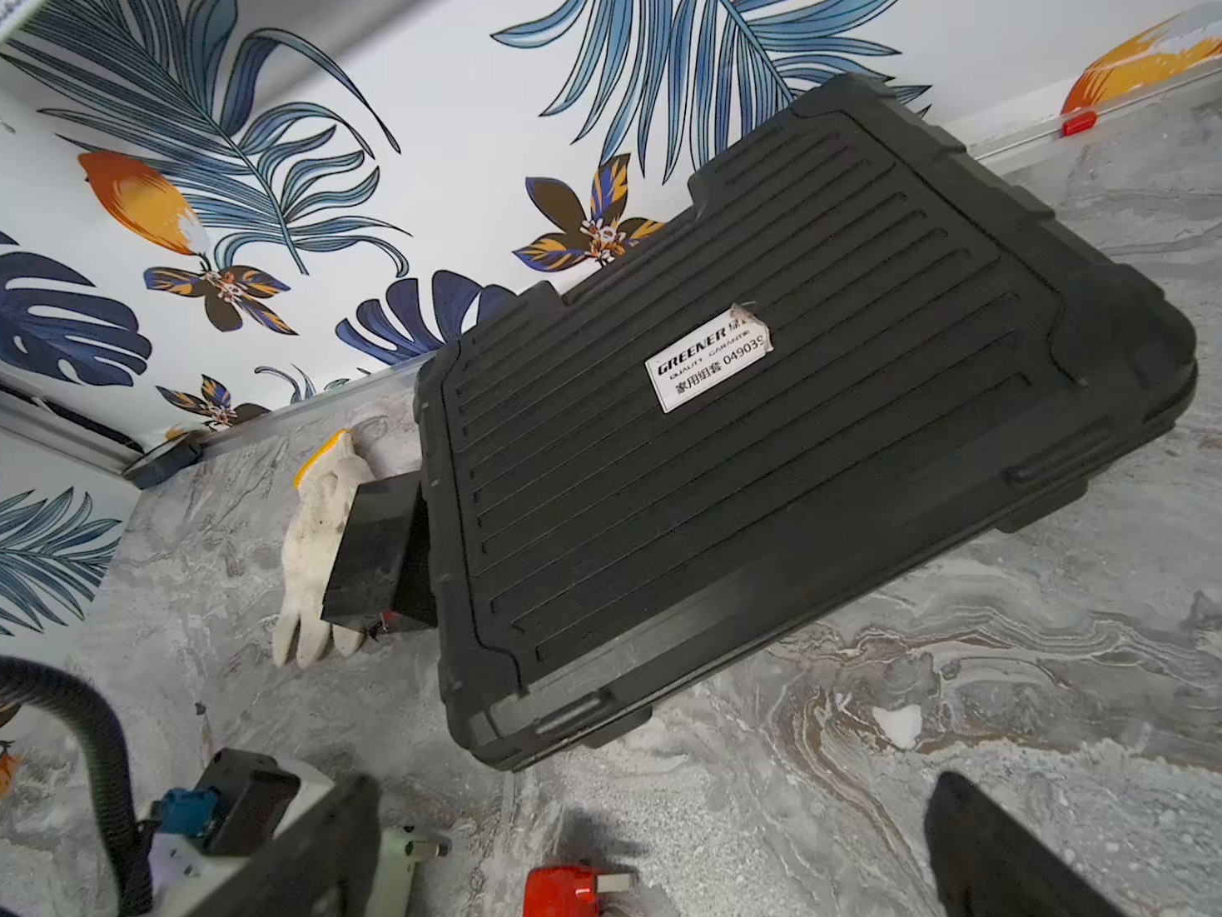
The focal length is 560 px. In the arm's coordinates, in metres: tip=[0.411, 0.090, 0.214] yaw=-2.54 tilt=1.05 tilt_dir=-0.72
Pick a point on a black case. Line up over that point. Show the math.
Black case: at (973, 362)
Going straight down, the gripper lands at: (830, 833)
Error right in the image: about 0.094 m
Error up in the image: about 0.162 m
Image right, in the arm's axes = (cos(yaw), sin(yaw)) = (cos(-2.54), sin(-2.54)) = (-0.824, -0.566)
Image up, in the arm's axes = (-sin(yaw), cos(yaw)) = (0.566, -0.824)
Move = error right * image right + error up * image up = 0.094 * (-0.824, -0.566) + 0.162 * (0.566, -0.824) = (0.014, -0.187) m
Goal = tip + move = (0.411, 0.090) + (0.014, -0.187) = (0.425, -0.097) m
Length of the move = sqrt(0.014^2 + (-0.187)^2) = 0.188 m
Lined up before the move (within 0.02 m)? 0.188 >= 0.02, so no
